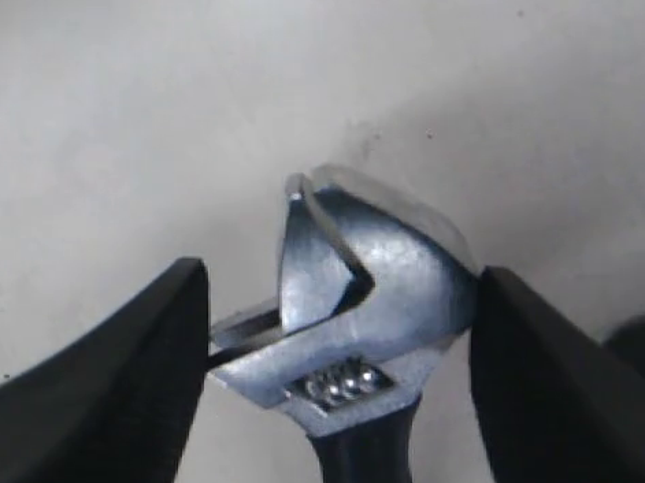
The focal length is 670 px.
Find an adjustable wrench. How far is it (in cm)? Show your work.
Pixel: (337, 353)
Endpoints: (307, 433), (387, 187)
Span in the image = √((387 - 307)² + (433 - 187)²) = 259 px
Physical span ≈ 4.9 cm
Distance = focal length × physical span / span in the image = 670 × 4.9 / 259 = 12.7 cm
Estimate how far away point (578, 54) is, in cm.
16.0
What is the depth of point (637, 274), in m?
0.169
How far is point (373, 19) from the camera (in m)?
0.165
